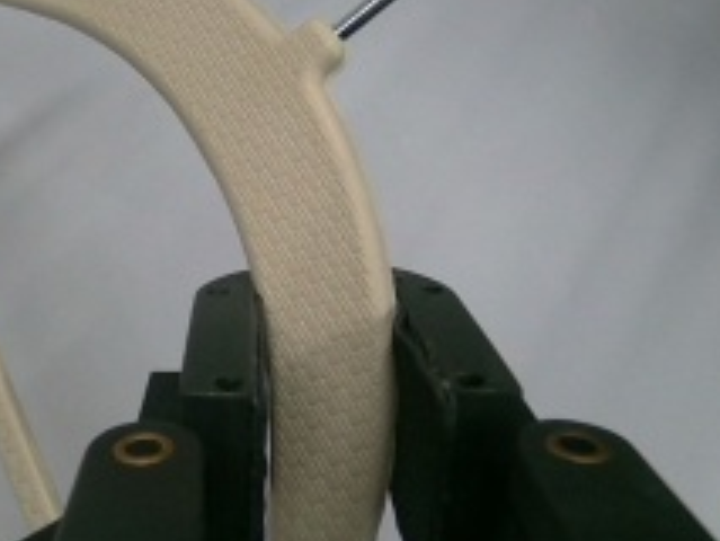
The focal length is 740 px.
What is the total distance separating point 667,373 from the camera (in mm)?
204

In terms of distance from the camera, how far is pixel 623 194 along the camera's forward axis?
0.760 ft

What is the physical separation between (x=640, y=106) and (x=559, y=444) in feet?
0.68

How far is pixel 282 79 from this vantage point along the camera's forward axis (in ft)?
0.28

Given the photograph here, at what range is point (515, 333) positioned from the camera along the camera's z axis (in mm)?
197

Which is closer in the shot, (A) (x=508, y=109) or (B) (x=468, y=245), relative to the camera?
(B) (x=468, y=245)

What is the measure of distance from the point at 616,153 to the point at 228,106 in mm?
178

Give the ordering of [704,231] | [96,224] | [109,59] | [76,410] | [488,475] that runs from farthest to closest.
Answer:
[704,231], [109,59], [96,224], [76,410], [488,475]

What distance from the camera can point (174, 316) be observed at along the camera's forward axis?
17.1 centimetres

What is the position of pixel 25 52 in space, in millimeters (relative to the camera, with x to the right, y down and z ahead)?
(-94, -62, 196)

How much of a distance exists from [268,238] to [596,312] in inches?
5.65

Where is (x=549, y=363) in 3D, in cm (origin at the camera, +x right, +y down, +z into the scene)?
(4.7, 2.4, 19.5)

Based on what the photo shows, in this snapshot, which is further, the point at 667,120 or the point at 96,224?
the point at 667,120

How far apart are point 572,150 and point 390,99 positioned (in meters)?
0.06

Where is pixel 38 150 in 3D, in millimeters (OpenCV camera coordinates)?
(-84, -32, 182)

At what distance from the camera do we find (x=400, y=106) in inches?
8.86

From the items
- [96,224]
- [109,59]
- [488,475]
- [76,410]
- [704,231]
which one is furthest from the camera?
[704,231]

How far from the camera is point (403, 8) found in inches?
9.73

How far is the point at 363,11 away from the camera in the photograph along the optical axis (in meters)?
0.24

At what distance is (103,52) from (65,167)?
42 millimetres

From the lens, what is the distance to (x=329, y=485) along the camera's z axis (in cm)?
8.5

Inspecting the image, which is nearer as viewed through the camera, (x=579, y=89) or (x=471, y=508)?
(x=471, y=508)

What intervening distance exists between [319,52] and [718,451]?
0.16 metres
